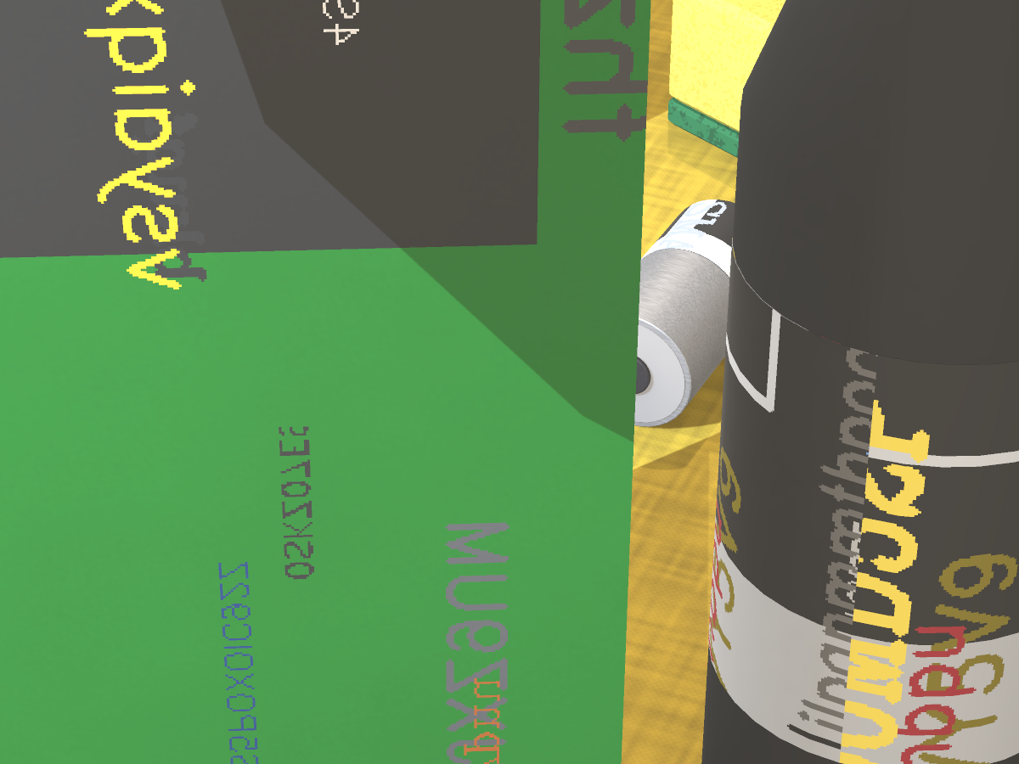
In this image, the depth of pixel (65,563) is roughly 36cm.
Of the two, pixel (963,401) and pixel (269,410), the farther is pixel (963,401).
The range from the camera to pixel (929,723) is 44cm.
